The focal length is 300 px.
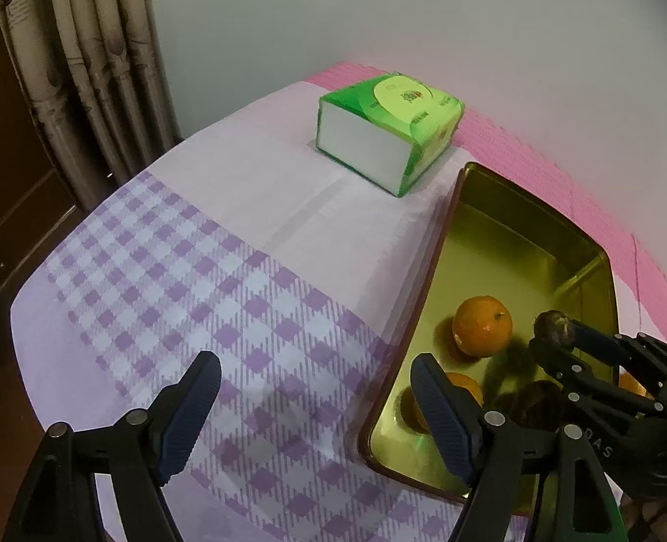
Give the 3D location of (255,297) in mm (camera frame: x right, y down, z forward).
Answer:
(-50, 17, 189)

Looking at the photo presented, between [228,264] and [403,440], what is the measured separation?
16.2cm

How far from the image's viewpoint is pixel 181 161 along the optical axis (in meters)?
0.253

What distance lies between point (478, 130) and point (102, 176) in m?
1.062

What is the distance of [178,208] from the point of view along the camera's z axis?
0.729 ft

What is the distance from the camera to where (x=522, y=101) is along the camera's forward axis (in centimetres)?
32.5

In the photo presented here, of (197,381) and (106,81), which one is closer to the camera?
(197,381)

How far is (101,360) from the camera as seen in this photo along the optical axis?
0.500ft

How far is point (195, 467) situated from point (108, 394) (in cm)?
7.6

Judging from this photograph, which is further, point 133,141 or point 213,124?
point 133,141

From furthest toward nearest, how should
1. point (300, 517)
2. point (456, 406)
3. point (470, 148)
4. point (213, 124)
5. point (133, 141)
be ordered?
point (133, 141) → point (470, 148) → point (213, 124) → point (300, 517) → point (456, 406)

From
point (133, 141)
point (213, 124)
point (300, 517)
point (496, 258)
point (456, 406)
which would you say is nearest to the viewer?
point (456, 406)

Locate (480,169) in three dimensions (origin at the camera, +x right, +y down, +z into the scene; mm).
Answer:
(127, -86, 226)

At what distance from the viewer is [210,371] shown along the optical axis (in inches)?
3.78

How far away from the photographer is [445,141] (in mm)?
276

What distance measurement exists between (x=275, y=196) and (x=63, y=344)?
8.23 inches

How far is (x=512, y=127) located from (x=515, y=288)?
297 millimetres

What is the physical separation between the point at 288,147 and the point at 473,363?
9.79 inches

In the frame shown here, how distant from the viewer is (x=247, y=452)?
0.139m

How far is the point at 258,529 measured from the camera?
0.385ft

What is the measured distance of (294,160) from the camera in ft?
0.877

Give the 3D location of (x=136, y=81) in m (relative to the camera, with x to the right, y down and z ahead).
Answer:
(-0.596, -0.592, 0.644)

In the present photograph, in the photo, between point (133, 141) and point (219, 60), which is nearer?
point (219, 60)
